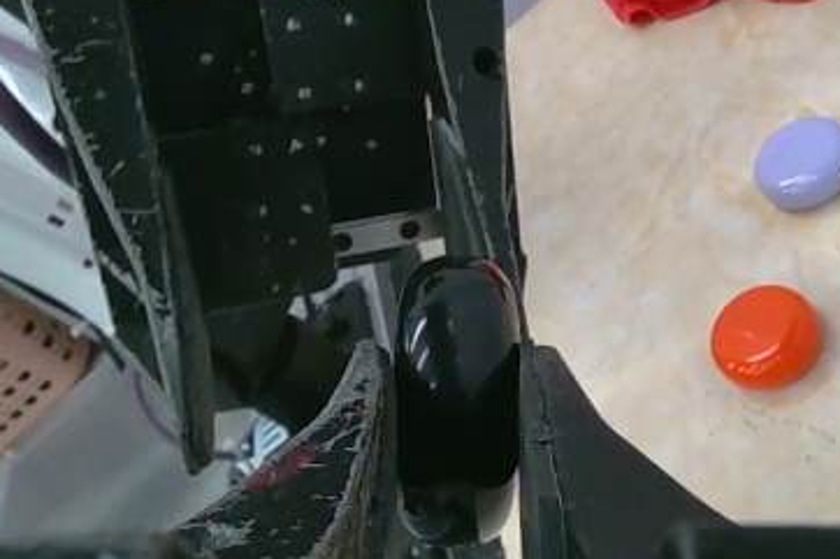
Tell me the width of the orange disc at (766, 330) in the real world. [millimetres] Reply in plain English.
In reality, the orange disc at (766, 330) is 47 mm wide.
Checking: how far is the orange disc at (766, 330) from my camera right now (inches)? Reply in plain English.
In this image, the depth of the orange disc at (766, 330) is roughly 15.5 in.
